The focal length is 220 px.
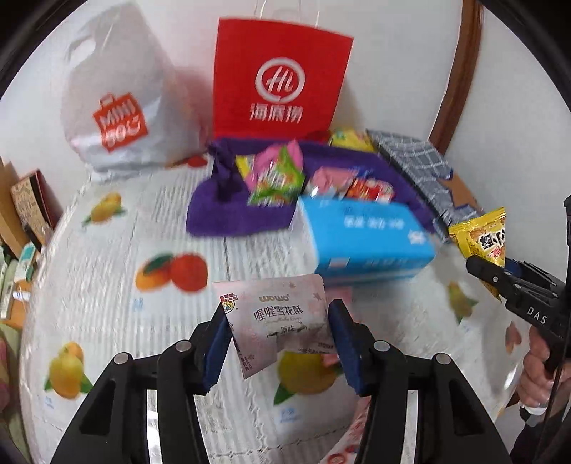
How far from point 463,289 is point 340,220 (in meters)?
0.25

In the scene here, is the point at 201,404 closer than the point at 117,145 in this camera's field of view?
Yes

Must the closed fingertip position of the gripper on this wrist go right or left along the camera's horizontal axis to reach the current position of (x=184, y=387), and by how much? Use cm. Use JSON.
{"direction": "left", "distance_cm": 3.0}

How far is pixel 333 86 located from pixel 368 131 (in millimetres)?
196

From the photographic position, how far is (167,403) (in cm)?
4.5

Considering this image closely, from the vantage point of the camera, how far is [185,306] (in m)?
0.19

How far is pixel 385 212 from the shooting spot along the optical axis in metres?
0.23

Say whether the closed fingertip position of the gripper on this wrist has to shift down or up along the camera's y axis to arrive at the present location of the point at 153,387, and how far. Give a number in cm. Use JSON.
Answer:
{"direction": "down", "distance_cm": 1.7}

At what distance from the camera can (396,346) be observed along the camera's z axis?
188mm

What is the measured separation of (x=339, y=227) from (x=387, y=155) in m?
0.32

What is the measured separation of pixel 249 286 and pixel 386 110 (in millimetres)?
638

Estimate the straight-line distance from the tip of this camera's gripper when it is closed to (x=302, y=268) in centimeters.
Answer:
9.7

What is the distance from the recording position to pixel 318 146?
396 millimetres

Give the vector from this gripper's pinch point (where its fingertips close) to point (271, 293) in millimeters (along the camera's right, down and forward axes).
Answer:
(-5, -13, -27)

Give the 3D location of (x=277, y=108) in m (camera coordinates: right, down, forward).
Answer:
(-0.008, -0.251, 0.337)

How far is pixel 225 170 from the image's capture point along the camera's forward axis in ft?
0.91

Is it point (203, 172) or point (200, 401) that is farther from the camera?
point (203, 172)

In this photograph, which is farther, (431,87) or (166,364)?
(431,87)

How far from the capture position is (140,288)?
0.19 m

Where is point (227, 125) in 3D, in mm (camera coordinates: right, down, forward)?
(-99, -223, 347)

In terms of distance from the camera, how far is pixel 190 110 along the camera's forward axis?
307 millimetres

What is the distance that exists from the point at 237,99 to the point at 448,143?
27.00 inches

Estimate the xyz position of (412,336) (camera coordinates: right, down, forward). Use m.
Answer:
(0.144, 0.097, 0.197)

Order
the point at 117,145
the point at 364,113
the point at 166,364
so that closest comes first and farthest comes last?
the point at 166,364 < the point at 117,145 < the point at 364,113

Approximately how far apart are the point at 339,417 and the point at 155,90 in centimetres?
44.6

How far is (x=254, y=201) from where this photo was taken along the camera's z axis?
253 millimetres

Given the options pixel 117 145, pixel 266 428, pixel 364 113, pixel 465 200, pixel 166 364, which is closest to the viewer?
pixel 166 364
